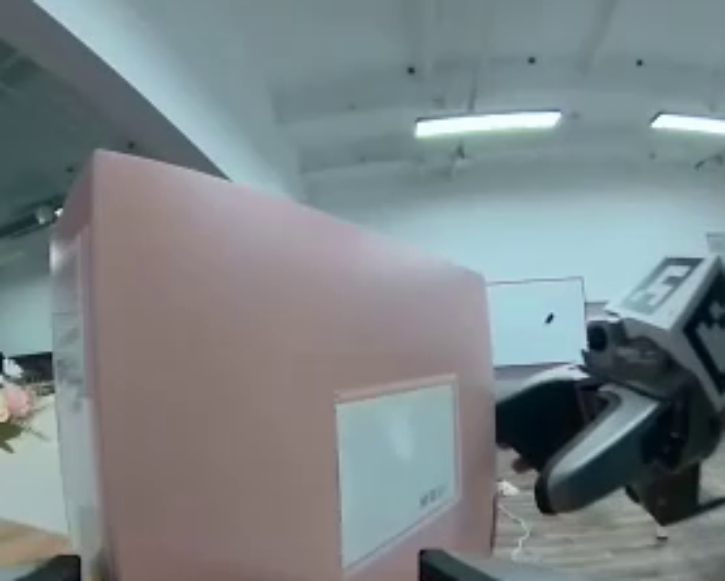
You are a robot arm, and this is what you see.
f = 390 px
Q1. What's the camera-distance offset of pixel (455, 105) beyond pixel (241, 95), in m?
A1. 1.24 m

Q2. In this photo, does pixel (449, 569) lie less than 0.2 m from the point the shot was taken from? (Y/N)
A2. Y

Q3. Looking at this photo, what's the depth of pixel (522, 69), in m?
A3. 3.50 m

Q4. How long would a straight line from pixel (522, 115) to pixel (455, 105) be, in m?
A4. 0.86 m

